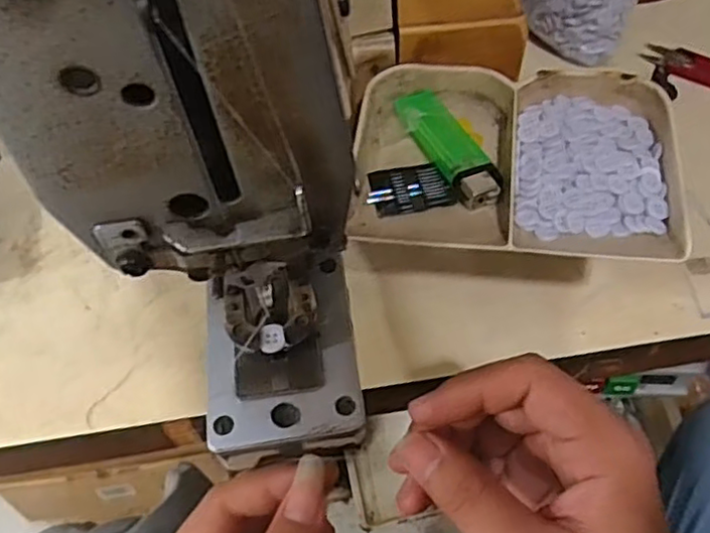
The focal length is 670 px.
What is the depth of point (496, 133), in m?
0.329
